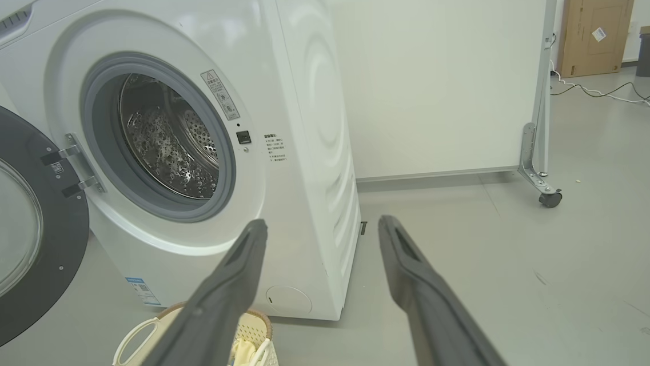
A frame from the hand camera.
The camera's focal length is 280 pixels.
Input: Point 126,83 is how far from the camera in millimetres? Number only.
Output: 571
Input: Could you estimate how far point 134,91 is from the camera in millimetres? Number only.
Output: 593
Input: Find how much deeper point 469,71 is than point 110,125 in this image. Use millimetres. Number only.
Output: 357
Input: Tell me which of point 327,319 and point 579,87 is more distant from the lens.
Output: point 579,87
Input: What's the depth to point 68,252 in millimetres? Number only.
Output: 555
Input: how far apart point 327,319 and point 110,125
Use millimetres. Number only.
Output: 621
